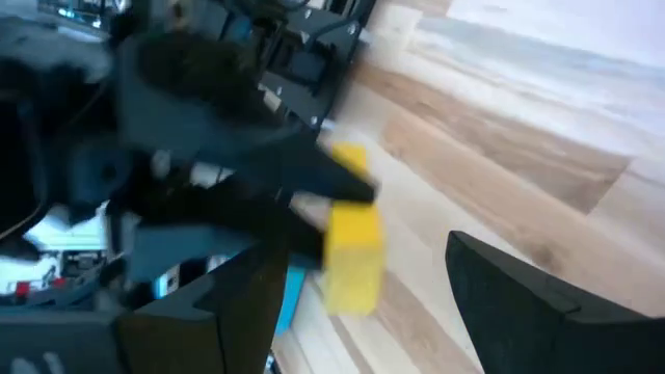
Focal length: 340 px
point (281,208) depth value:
13.5 cm
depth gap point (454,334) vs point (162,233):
14.0 cm
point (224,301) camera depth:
6.3 cm
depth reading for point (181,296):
6.4 cm
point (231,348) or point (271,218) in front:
point (231,348)
